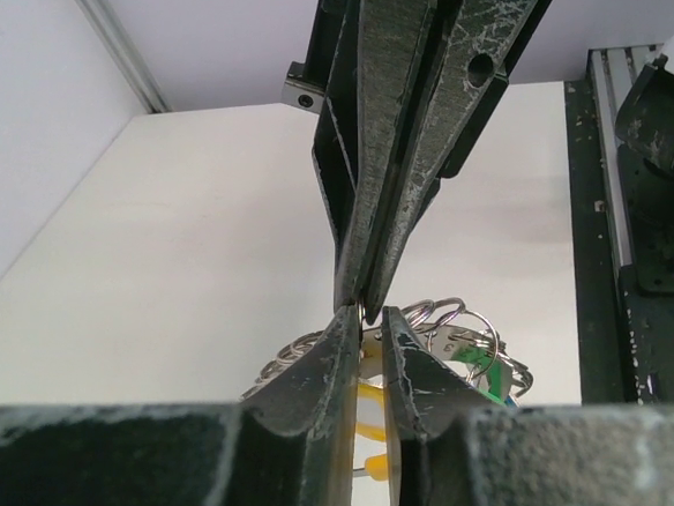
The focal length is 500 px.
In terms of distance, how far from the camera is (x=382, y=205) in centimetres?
14.4

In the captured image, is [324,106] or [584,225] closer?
[324,106]

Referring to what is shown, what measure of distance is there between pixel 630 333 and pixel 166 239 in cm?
52.5

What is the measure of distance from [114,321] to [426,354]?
54.1 centimetres

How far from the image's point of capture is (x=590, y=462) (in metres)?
0.030

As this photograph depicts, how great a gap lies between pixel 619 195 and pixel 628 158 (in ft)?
0.158

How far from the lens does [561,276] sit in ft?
1.473

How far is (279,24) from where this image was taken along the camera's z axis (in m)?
0.754

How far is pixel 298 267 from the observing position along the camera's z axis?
0.549m

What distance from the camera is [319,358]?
0.102 m

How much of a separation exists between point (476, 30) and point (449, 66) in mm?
12

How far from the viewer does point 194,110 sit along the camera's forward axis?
846 mm

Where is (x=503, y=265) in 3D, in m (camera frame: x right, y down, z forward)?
(0.163, 0.012, 0.475)

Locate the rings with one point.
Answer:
[450,326]

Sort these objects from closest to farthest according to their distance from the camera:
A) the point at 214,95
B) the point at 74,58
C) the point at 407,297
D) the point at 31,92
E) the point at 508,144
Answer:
the point at 407,297
the point at 508,144
the point at 31,92
the point at 74,58
the point at 214,95

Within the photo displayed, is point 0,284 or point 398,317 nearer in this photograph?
point 398,317

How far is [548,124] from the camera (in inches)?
23.36

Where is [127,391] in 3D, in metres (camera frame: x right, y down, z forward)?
(-0.205, 0.136, 0.502)
